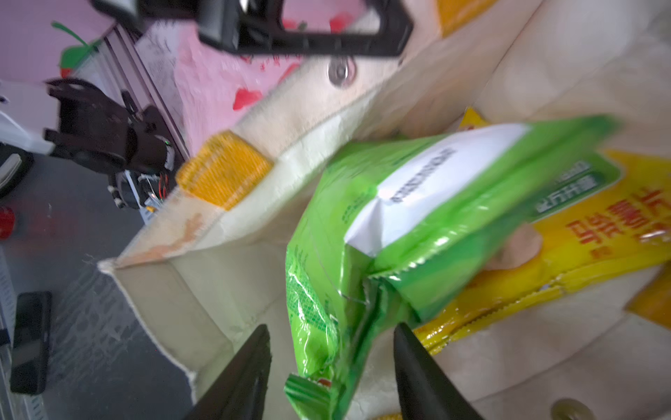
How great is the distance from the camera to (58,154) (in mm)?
273

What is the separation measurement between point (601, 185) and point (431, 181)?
0.13 m

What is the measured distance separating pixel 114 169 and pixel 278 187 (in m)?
0.33

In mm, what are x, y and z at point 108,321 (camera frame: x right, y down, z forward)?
(-383, 189, 404)

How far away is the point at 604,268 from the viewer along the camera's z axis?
13.0 cm

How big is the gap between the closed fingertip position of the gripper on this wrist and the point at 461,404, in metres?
0.05

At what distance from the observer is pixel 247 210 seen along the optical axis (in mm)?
147

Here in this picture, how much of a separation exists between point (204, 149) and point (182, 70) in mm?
418

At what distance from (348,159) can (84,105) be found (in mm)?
349

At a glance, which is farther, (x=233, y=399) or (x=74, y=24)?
(x=74, y=24)

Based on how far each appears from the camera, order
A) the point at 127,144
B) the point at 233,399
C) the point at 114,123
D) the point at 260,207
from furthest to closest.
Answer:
the point at 127,144 → the point at 114,123 → the point at 260,207 → the point at 233,399

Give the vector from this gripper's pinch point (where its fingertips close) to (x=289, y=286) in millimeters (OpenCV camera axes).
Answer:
(-19, -13, 20)

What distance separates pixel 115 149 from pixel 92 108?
0.05 m

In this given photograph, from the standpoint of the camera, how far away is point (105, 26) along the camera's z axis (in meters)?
0.48

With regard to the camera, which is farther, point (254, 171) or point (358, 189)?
point (254, 171)

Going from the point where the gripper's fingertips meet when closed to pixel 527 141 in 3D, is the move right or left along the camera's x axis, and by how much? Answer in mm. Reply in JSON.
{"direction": "right", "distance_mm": 66}

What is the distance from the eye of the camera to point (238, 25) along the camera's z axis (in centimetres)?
8.8

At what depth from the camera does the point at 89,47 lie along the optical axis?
48.8 centimetres

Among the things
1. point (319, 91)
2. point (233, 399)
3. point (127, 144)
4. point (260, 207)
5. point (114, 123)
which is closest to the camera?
point (233, 399)

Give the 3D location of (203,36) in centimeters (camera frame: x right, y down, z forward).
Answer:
(-4.9, -6.0, 9.0)

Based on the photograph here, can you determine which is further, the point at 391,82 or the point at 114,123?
the point at 114,123

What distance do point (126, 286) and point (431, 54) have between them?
20.0 cm

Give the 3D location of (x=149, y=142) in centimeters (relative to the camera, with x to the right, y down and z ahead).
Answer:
(-28.3, -9.1, 36.7)

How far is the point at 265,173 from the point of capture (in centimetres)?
13.5

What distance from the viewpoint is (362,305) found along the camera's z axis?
0.293 ft

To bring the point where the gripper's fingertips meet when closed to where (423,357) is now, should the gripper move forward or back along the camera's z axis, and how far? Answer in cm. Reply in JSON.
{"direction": "back", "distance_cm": 2.1}

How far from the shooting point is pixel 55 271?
1.466ft
